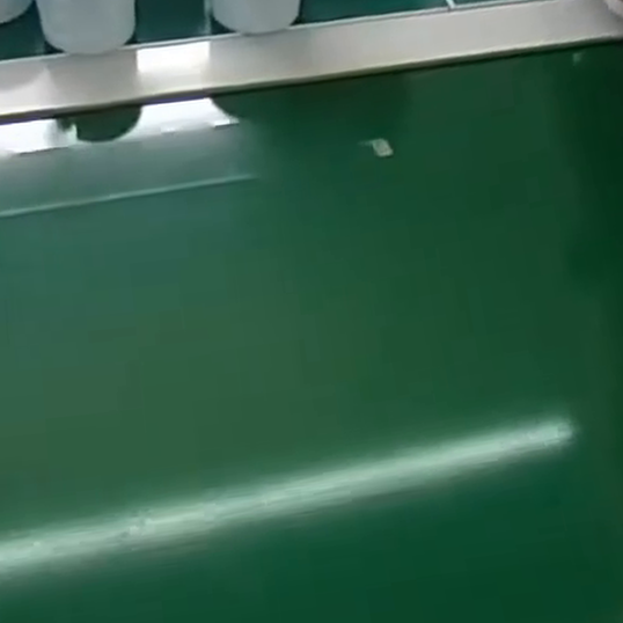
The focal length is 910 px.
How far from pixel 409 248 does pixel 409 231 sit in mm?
14

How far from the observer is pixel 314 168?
75.1cm

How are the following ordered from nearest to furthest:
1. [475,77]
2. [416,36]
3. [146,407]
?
[416,36]
[475,77]
[146,407]

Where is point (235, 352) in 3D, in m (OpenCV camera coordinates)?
(-0.065, 0.034, 0.774)

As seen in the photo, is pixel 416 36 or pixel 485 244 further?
pixel 485 244

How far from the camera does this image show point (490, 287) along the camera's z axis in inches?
28.84

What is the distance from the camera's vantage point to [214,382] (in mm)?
775

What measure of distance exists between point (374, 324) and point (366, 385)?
51 mm

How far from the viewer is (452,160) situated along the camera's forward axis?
0.723 meters

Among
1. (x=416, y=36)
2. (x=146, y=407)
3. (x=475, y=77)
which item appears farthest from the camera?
(x=146, y=407)

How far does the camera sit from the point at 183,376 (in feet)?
2.523

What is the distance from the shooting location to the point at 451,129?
71.8 centimetres

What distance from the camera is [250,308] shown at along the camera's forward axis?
0.774 metres

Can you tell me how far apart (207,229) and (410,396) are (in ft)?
0.717

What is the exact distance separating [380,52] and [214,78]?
0.107 meters

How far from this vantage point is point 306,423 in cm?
77.9

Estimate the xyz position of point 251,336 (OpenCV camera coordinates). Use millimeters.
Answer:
(-51, 21, 775)

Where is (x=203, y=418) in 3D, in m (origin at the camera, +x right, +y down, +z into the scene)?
(-0.092, 0.090, 0.774)

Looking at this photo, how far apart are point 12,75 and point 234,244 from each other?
308 mm

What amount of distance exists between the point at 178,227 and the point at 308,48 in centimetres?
23.9

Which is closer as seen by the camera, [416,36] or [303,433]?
[416,36]

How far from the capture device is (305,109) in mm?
738

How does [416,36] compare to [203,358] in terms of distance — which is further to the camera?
[203,358]
